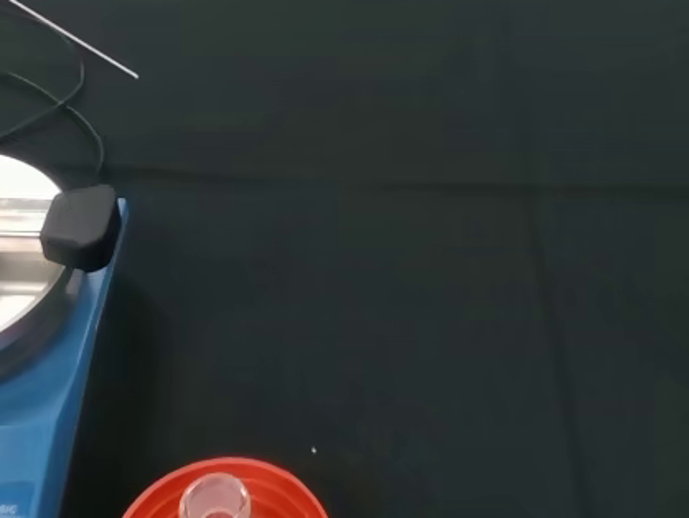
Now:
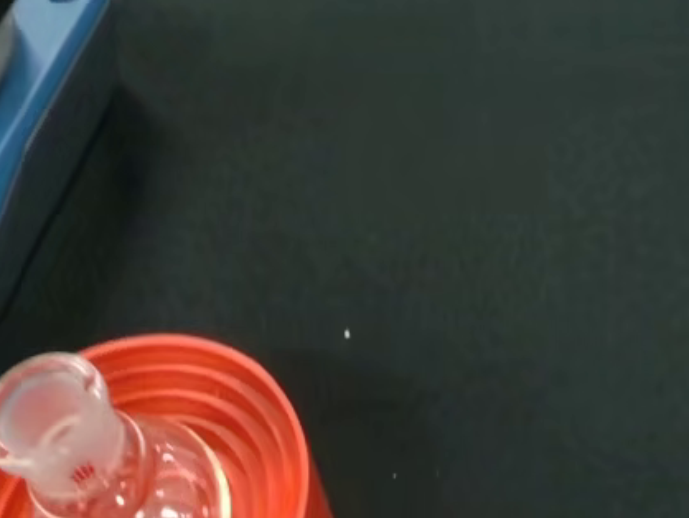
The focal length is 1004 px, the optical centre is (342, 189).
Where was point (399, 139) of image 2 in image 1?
[328, 314]
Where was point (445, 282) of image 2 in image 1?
[372, 414]
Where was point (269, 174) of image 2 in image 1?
[241, 339]
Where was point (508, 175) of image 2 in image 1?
[402, 340]
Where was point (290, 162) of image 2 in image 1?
[255, 330]
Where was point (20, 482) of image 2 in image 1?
out of view
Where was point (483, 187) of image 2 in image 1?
[387, 348]
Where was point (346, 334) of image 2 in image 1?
[314, 450]
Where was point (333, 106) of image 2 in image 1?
[278, 288]
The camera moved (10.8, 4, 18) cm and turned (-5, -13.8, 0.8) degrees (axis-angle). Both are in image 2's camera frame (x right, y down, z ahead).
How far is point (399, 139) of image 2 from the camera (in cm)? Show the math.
Same point in image 1: (328, 314)
Lens distortion: small
Without the rotation = (328, 314) rotated by (5, 13.8, -0.8) degrees = (574, 226)
Disparity in x = 574 − 399 = 175 px
Pixels from centre = 574 − 342 = 232 px
Depth = (focal length × move right − pixels from centre × move ahead) / disparity = (1004 × 10.8 − 232 × 18) / 175 = (10843.2 − 4176) / 175 = 6667.2 / 175 = 38.1 cm
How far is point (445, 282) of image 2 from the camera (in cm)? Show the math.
Same point in image 1: (372, 414)
Lens distortion: small
Without the rotation = (372, 414) rotated by (5, 13.8, -0.8) degrees = (621, 328)
Disparity in x = 621 − 445 = 176 px
Pixels from centre = 621 − 342 = 279 px
Depth = (focal length × move right − pixels from centre × move ahead) / disparity = (1004 × 10.8 − 279 × 18) / 176 = (10843.2 − 5022) / 176 = 5821.2 / 176 = 33.1 cm
